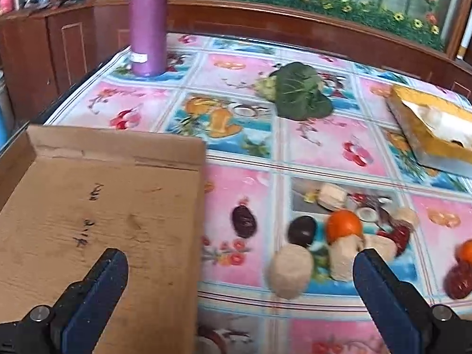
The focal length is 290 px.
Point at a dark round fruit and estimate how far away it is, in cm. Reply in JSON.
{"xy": [243, 222], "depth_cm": 23.2}
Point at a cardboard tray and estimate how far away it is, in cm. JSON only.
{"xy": [20, 241], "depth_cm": 19.1}
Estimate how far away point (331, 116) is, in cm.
40.9
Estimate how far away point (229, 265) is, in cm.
21.7
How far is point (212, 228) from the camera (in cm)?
24.2
